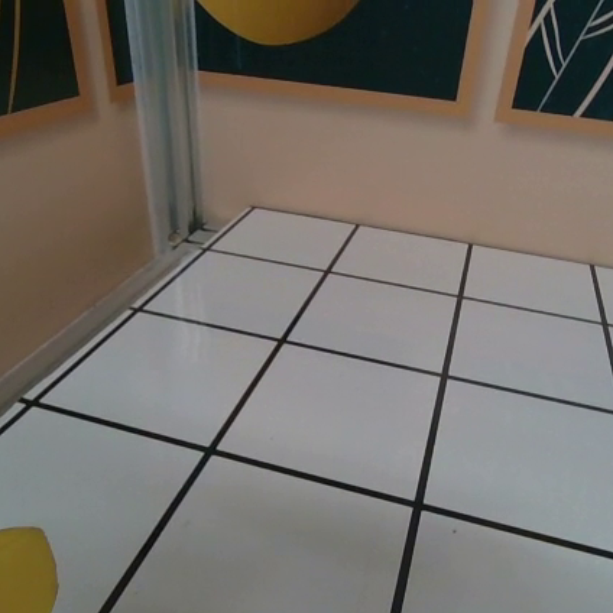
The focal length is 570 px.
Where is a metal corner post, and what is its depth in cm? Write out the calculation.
Location: (166, 114)
Edges: (140, 128), (196, 124)
Span in the image = sqrt((196 - 140)^2 + (128 - 124)^2) = 56 px
True span: about 5.0 cm
Distance from the camera = focal length * true span / span in the image = 570 * 5.0 / 56 = 50.9 cm
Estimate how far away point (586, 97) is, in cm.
41.3
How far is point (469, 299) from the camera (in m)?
0.409
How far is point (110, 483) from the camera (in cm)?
25.2
